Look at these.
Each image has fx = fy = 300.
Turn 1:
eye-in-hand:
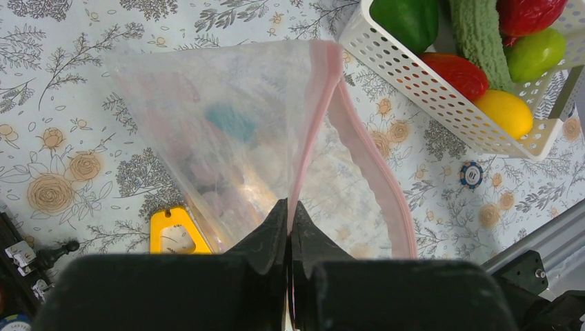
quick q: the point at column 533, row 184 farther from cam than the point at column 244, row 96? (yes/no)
Yes.
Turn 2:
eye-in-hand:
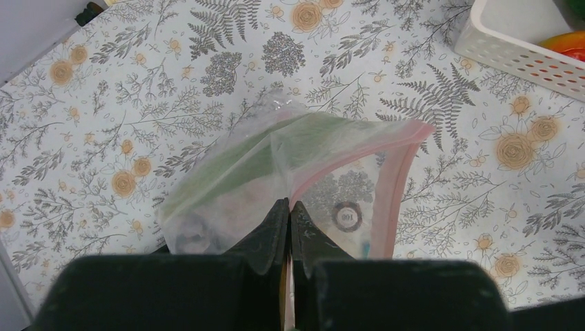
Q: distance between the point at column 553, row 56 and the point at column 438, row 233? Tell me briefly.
approx 22.1 centimeters
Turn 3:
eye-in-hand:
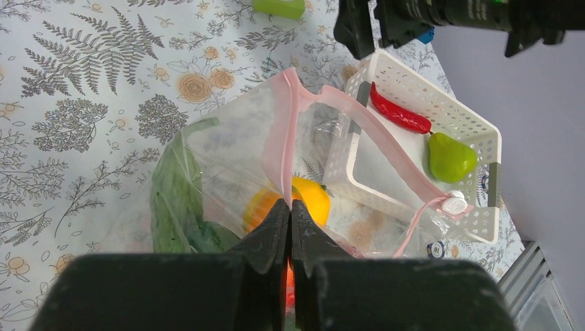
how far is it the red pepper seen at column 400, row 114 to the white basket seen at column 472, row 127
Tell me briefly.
~14.2 centimeters
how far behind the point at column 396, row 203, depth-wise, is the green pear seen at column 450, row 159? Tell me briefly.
Around 9.1 centimeters deeper.
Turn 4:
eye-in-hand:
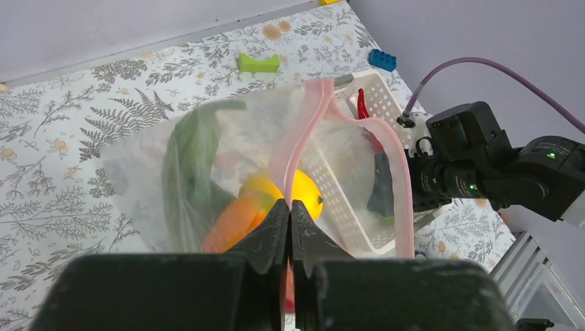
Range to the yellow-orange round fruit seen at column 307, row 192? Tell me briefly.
That's 18.7 centimeters.
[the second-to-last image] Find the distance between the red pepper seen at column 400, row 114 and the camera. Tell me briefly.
That's 50.1 centimeters.
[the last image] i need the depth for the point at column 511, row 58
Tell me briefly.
Estimated at 56.1 centimeters.
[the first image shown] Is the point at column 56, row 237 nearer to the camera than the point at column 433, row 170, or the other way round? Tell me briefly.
I'd say the point at column 56, row 237.
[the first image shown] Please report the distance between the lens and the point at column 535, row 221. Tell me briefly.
Its depth is about 47.5 centimeters.
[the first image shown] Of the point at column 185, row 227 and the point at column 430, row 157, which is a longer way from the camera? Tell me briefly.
The farther one is the point at column 430, row 157.
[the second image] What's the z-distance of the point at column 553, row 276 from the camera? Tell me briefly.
35.6 centimeters from the camera.
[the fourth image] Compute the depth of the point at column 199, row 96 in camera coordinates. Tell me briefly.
52.2 centimeters.
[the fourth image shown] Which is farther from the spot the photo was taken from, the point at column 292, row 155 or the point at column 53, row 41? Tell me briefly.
The point at column 53, row 41 is the more distant one.
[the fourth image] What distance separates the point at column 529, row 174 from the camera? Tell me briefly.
Depth: 30.3 centimeters.
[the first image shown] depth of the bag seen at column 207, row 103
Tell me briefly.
I'd estimate 31.3 centimeters.
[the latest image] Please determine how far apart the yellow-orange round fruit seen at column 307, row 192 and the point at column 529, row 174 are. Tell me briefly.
26.3 centimeters
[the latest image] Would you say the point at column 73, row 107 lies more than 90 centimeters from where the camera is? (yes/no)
No.
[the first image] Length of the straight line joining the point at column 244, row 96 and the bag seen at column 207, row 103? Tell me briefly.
The distance is about 4.0 centimeters.
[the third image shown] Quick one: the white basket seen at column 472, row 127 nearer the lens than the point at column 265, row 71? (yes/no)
No.
